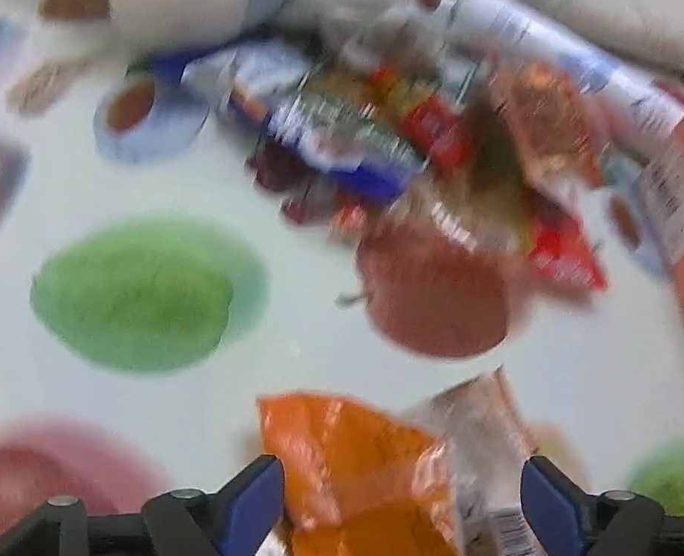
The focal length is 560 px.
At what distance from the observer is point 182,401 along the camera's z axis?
0.699 ft

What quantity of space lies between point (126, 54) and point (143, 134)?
8.9 centimetres

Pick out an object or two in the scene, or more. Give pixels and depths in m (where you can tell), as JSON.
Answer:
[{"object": "clear packet", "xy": [488, 466]}, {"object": "orange packet", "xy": [361, 489], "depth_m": 0.142}, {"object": "fruit-print sheet", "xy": [136, 301], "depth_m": 0.236}]

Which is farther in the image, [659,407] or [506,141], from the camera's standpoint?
[506,141]

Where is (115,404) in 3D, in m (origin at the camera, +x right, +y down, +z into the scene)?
(-0.090, 0.047, 0.205)

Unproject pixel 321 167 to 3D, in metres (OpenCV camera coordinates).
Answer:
(-0.012, -0.059, 0.295)

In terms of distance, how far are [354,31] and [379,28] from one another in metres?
0.017

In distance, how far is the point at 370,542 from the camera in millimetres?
135

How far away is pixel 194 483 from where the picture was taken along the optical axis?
0.193 m

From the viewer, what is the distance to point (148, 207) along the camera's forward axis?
27.0cm

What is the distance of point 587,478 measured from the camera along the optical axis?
0.233 m

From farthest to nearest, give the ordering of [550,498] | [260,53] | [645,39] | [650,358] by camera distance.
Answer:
[645,39] > [260,53] > [650,358] > [550,498]

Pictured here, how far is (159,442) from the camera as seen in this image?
0.200 metres

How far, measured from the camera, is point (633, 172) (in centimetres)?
41.5

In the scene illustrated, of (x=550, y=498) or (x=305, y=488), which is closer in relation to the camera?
(x=550, y=498)

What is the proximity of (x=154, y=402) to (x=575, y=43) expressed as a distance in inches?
16.20

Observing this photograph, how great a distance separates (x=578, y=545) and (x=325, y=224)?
0.222 m

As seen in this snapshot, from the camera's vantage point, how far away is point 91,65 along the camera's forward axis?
0.329 metres
